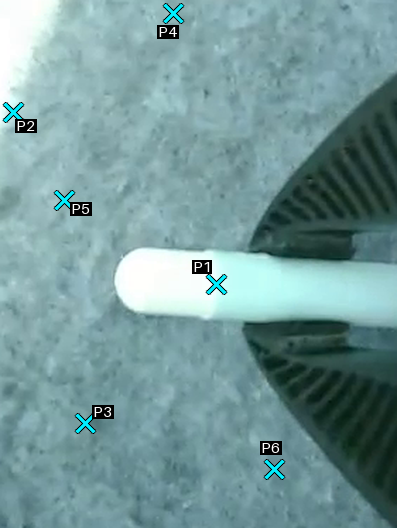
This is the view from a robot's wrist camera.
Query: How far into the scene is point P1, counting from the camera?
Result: approx. 12 centimeters
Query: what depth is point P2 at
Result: approx. 14 centimeters
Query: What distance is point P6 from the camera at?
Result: approx. 15 centimeters
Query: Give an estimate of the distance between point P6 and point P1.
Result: approx. 6 centimeters
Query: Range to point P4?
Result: approx. 15 centimeters
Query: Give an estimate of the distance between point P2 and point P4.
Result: approx. 4 centimeters
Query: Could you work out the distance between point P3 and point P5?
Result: approx. 5 centimeters
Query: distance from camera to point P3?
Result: approx. 15 centimeters
